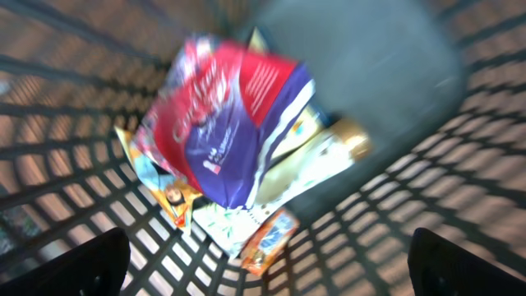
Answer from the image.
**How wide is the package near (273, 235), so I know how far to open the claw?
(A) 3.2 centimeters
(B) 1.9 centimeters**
A

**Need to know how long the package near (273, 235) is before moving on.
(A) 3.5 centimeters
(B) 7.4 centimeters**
B

